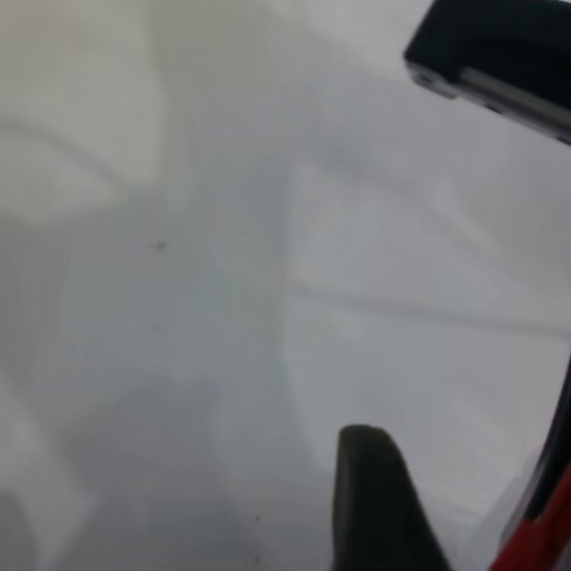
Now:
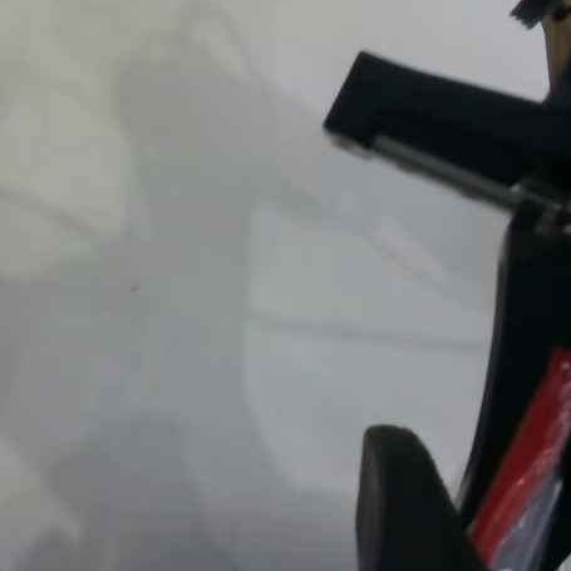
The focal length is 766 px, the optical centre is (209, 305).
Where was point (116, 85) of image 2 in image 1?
[152, 27]
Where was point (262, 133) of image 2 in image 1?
[308, 87]
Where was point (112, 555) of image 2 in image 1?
[133, 534]
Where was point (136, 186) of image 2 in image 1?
[170, 137]
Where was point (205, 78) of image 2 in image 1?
[248, 24]
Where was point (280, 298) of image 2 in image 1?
[321, 265]
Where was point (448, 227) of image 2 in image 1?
[502, 198]
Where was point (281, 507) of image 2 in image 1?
[316, 490]
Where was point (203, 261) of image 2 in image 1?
[241, 222]
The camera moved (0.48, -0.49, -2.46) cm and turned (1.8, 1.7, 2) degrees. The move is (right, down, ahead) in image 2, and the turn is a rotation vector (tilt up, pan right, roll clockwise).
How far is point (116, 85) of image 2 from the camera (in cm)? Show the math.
Match in image 1: (152, 27)
Lens distortion: small
Corrected for the turn = (152, 27) rotated by (-1.8, -1.7, -2) degrees = (121, 56)
Shift in y = 56 - 85 = -29 px
Pixels from centre = 56 - 305 = -249 px
Depth = (focal length × move down - pixels from centre × move ahead) / shift = (766 × (-0.49) - (-249) × (-2.46)) / (-29) = (-375.34 - 612.54) / (-29) = -987.88 / (-29) = 34.1 cm
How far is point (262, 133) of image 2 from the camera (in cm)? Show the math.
Match in image 1: (308, 87)
Lens distortion: small
Corrected for the turn = (308, 87) rotated by (-1.8, -1.7, -2) degrees = (277, 111)
Shift in y = 111 - 133 = -22 px
Pixels from centre = 111 - 305 = -194 px
Depth = (focal length × move down - pixels from centre × move ahead) / shift = (766 × (-0.49) - (-194) × (-2.46)) / (-22) = (-375.34 - 477.24) / (-22) = -852.58 / (-22) = 38.8 cm
